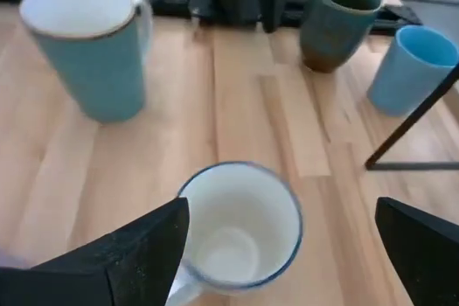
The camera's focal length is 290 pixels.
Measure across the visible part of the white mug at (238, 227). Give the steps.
Real size ≈ 8.7 cm
Endpoints: (230, 294), (247, 162)
Apparent size = √((247 − 230)² + (294 − 162)²) = 133 px
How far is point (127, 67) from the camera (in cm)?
28.9
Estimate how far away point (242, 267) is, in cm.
26.9
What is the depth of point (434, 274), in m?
0.077
